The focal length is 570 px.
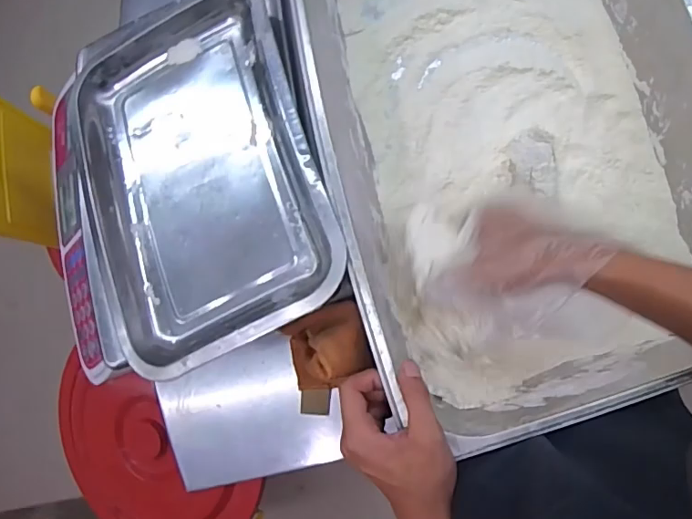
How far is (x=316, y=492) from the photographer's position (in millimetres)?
1336

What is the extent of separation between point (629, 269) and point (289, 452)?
0.380 metres

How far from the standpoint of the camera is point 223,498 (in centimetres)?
100.0

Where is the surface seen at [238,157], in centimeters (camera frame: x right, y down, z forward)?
(-9.4, -8.5, 46.7)

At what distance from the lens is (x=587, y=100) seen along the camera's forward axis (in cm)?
51.4

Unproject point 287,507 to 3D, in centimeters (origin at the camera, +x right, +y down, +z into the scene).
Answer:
(-18.5, 61.7, 135.7)

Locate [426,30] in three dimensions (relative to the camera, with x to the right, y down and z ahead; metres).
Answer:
(0.069, -0.240, 0.557)

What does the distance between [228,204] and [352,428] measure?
0.682 ft

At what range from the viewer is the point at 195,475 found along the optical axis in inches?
22.45

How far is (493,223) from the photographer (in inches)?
15.68

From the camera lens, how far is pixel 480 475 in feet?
1.173

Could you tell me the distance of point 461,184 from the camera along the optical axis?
0.533 meters

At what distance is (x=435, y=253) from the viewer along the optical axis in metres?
0.426

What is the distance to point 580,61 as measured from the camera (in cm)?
51.8
